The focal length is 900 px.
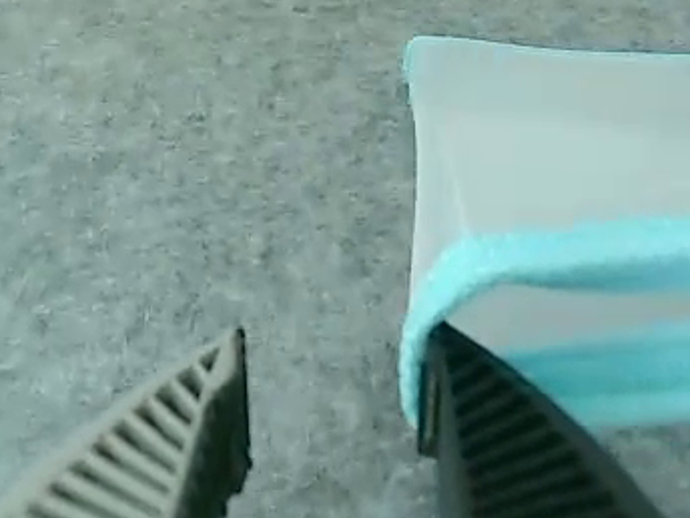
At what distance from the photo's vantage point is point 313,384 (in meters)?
0.233

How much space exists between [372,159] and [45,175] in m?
0.099

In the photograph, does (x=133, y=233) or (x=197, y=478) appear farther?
(x=133, y=233)

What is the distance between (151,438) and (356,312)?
0.141 meters

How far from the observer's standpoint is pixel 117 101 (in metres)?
0.287

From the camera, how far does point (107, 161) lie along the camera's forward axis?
0.903 feet

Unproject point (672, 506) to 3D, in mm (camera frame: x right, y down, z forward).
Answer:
(75, 57, 212)

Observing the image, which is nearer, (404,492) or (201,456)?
(201,456)

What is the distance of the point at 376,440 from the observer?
8.85 inches

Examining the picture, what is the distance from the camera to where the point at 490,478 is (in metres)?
0.097

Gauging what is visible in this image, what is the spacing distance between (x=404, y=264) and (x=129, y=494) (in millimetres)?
160

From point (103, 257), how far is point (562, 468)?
0.613 ft

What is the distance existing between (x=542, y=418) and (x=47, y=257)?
0.189 meters

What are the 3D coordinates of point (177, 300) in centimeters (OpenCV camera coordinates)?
(-4.6, 1.1, 24.9)

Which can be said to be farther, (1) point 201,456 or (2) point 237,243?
(2) point 237,243

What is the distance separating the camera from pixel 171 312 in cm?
24.8

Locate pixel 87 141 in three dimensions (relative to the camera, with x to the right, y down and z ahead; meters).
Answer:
(-0.080, -0.036, 0.280)

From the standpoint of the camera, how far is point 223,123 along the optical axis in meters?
0.279

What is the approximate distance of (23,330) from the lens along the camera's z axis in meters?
0.249

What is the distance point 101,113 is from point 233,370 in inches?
7.36

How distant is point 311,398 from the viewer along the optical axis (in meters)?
0.232
